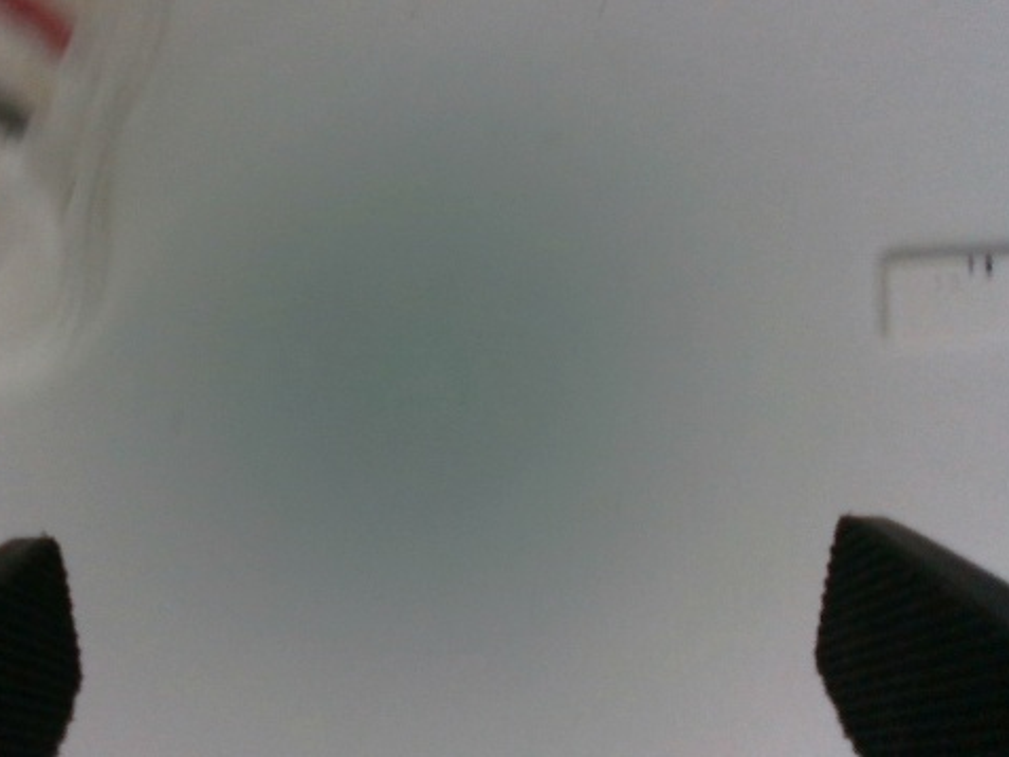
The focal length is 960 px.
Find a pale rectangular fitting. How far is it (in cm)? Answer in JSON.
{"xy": [984, 290], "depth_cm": 25.3}
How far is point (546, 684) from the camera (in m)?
0.269
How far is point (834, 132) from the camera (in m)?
0.250
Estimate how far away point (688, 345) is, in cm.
25.7
